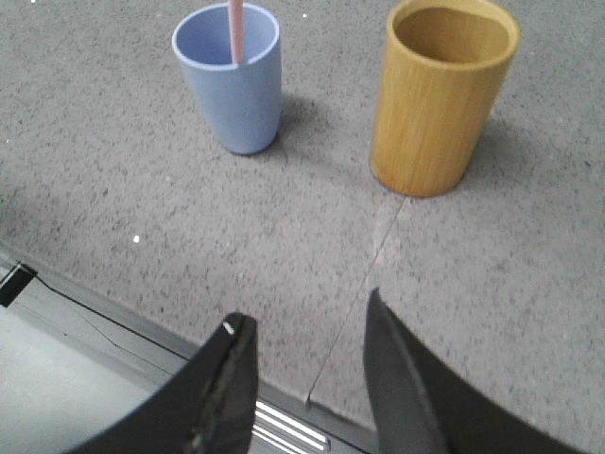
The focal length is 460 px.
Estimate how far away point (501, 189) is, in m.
0.381
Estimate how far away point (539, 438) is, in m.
0.062
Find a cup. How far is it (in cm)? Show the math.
Position in the image: (238, 96)
Opposite edges: (186, 80), (280, 78)
Apparent span = sqrt((280 - 186)^2 + (80 - 78)^2) = 94 px
Physical span ≈ 6.9 cm
Depth = focal length * physical span / apparent span = 460 * 6.9 / 94 = 33.8 cm
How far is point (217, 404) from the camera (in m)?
0.076
